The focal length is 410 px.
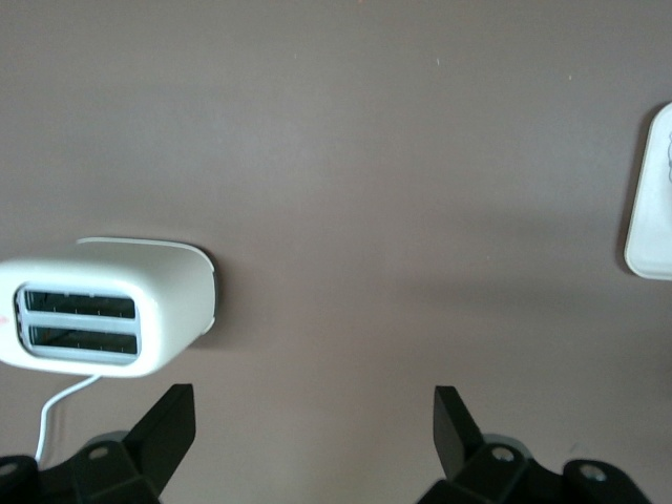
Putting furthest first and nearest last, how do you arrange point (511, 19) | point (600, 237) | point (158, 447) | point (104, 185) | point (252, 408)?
1. point (252, 408)
2. point (104, 185)
3. point (600, 237)
4. point (511, 19)
5. point (158, 447)

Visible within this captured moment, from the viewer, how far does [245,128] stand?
54.7 centimetres

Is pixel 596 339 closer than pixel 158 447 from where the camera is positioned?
No

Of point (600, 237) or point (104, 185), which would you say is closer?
point (600, 237)

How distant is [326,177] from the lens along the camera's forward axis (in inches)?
21.66

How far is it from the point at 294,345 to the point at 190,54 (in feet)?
1.396

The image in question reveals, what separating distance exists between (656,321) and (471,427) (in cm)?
58.2

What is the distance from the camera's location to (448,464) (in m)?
0.128

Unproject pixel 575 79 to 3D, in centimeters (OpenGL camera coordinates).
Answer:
(29.4, 22.1, -50.2)

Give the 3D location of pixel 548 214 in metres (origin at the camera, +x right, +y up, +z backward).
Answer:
(0.276, 0.055, -0.534)

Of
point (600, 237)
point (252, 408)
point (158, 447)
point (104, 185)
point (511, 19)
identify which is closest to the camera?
point (158, 447)

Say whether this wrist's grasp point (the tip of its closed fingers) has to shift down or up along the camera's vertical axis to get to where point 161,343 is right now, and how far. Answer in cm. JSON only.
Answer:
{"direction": "down", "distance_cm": 3.4}

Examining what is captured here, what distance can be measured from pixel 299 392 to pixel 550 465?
0.388 metres

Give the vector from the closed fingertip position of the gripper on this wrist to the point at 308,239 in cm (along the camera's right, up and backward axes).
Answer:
(-3.3, 8.5, -40.4)

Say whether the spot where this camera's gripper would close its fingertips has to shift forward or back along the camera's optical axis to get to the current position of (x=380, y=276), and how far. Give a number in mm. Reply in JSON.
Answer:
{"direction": "forward", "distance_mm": 405}

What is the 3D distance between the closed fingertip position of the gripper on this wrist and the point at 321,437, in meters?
0.506

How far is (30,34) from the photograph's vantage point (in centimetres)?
54.8

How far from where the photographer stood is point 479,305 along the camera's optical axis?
1.851 ft

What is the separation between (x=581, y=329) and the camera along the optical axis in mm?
558

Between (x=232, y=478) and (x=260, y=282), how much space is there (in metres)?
0.331

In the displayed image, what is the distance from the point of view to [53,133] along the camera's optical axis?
0.571 metres

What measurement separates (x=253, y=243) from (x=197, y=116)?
0.187 metres

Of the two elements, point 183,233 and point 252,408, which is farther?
point 252,408

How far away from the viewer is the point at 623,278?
1.774ft

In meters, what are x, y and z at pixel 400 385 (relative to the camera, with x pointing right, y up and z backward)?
(0.090, -0.190, -0.596)

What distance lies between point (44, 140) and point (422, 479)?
0.748m

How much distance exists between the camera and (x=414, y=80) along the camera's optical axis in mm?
518
